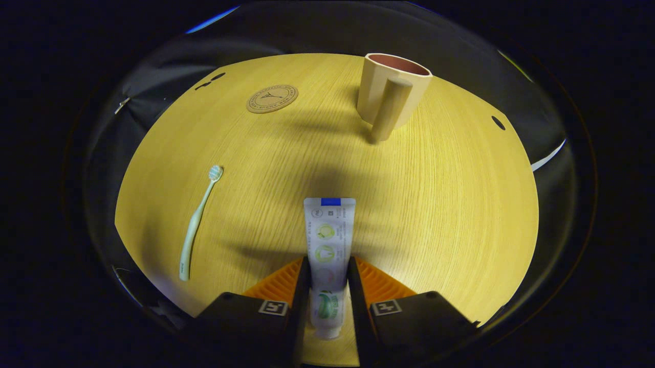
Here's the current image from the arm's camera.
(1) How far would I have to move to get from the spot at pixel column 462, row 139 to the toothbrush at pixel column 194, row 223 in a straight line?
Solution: The distance is about 41.1 centimeters.
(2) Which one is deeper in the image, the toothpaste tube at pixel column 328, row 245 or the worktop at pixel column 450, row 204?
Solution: The worktop is further.
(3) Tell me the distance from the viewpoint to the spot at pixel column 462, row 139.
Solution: Roughly 19.3 centimeters from the viewpoint.
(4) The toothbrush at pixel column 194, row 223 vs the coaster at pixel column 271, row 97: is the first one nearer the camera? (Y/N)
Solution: Y
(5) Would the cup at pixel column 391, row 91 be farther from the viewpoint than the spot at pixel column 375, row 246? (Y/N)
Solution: N
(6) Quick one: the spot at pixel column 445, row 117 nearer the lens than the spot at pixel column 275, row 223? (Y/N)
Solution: N
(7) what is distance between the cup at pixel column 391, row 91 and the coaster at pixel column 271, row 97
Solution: I'd say 21.4 centimeters.
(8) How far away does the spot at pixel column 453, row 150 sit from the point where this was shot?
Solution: It's roughly 18.4 centimeters from the lens.
